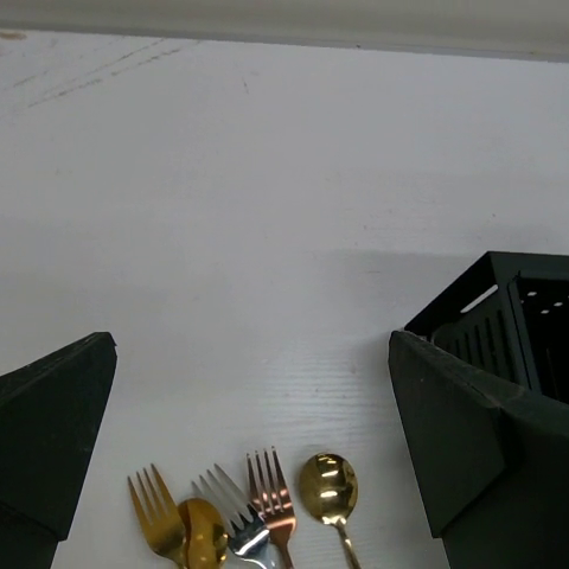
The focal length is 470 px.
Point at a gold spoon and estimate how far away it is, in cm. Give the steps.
Position in the image: (206, 534)
Edge pixels: (187, 536), (224, 530)
Apparent span = √((224 − 187)² + (536 − 530)²) = 37 px
Actual span ≈ 2.2 cm
Distance from the camera = focal length × actual span / apparent span = 470 × 2.2 / 37 = 27.9 cm
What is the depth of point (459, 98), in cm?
48.7
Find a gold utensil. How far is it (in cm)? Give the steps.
Position in the image: (159, 516)
Edge pixels: (141, 527), (178, 512)
Apparent span = √((178 − 141)² + (527 − 512)²) = 40 px
Actual span ≈ 2.4 cm
Distance from the camera = focal length × actual span / apparent span = 470 × 2.4 / 40 = 28.2 cm
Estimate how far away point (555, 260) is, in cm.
25.6
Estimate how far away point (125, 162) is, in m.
0.410
